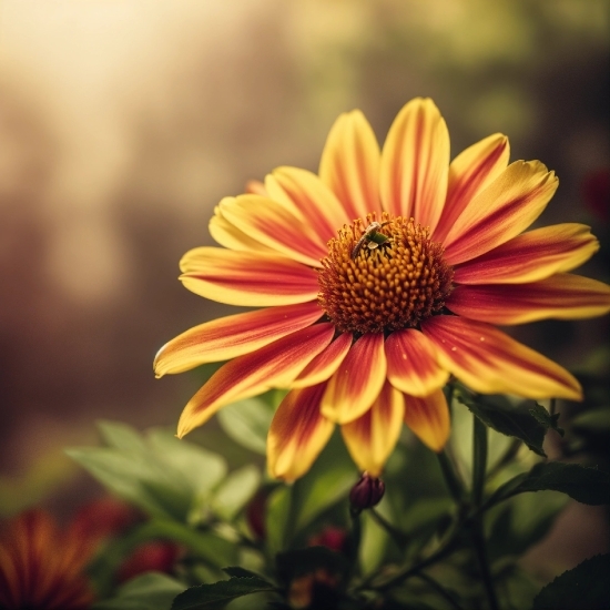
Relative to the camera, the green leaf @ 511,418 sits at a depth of six inches.
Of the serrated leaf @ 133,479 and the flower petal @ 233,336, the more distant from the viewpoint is the serrated leaf.
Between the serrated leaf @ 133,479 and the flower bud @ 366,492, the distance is two inches.
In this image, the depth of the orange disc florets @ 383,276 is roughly seven inches.
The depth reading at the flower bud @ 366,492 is six inches.
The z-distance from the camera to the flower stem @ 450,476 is seven inches.
